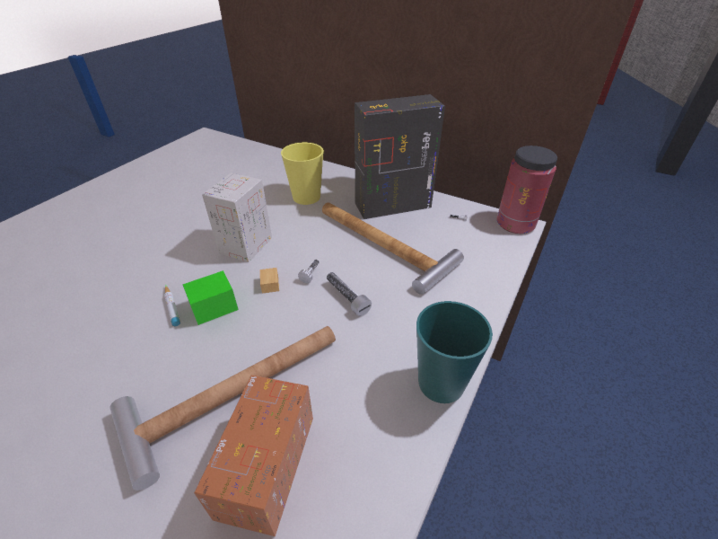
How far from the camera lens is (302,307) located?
2.107 ft

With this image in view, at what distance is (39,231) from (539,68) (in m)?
1.02

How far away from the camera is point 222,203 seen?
2.148ft

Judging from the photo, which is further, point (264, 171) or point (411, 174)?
point (264, 171)

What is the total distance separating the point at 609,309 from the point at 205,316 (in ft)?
4.78

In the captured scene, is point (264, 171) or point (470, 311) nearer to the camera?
point (470, 311)

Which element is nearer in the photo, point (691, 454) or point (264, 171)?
point (264, 171)

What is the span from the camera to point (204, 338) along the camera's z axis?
59.7cm

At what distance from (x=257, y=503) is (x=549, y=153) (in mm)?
682

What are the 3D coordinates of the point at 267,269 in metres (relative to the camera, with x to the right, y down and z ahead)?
(-0.152, 0.001, 0.679)

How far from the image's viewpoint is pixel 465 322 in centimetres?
50.5

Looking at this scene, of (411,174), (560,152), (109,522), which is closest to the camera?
(109,522)

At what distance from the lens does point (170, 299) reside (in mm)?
640

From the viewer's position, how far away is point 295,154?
85.5cm

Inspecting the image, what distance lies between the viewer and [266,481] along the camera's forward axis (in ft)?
1.24

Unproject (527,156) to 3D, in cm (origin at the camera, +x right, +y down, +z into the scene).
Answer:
(28.7, -19.2, 70.4)

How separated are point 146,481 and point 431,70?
2.970 ft

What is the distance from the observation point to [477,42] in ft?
2.75

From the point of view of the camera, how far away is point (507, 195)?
2.474 ft

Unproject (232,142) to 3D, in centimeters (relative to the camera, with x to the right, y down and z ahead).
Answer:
(-33.5, -33.7, 109.3)

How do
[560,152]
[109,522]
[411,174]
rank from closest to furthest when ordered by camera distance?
[109,522], [411,174], [560,152]

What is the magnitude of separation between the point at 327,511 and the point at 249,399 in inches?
5.54

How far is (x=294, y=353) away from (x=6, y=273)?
1.801ft
